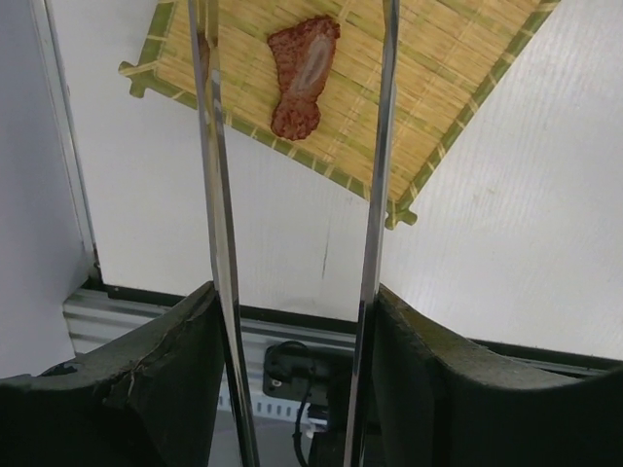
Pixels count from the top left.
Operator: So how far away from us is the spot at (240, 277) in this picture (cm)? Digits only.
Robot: 38.0
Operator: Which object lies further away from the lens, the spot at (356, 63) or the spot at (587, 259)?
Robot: spot at (587, 259)
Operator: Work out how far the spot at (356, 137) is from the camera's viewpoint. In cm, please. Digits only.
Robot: 29.5
